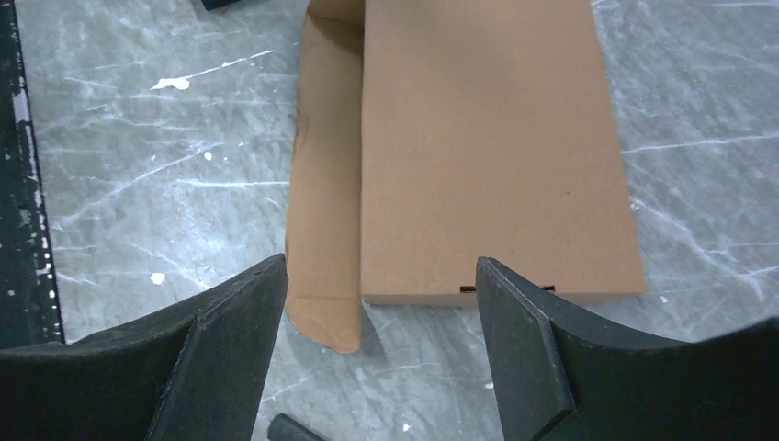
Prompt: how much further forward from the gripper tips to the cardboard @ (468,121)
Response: 15.1 centimeters

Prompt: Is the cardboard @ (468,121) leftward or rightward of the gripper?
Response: right

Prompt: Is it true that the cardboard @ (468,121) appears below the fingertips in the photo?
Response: no

